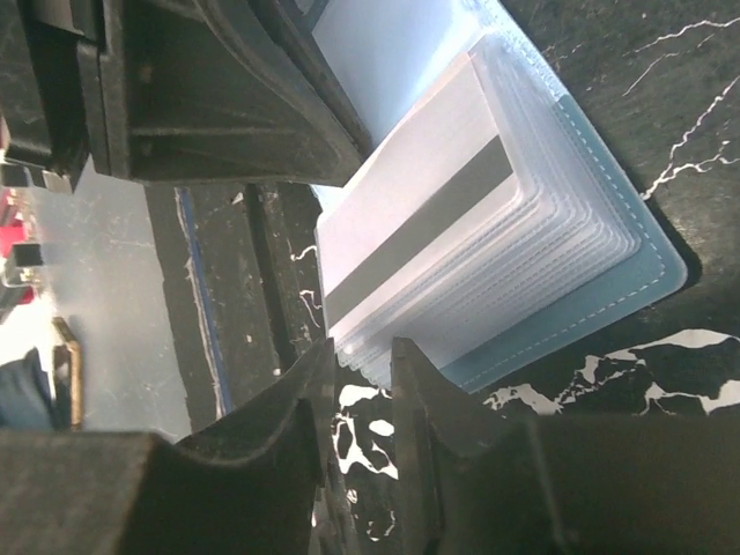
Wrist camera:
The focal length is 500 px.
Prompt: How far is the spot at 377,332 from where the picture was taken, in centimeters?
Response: Maybe 15.6 cm.

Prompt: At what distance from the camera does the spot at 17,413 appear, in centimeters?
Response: Around 86.2 cm.

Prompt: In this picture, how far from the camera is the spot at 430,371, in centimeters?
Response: Around 11.0 cm.

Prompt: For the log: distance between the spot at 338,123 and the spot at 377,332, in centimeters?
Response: Just about 6.8 cm.

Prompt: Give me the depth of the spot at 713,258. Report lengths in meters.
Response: Its depth is about 0.116 m.

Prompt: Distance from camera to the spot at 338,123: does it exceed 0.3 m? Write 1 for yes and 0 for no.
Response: 0

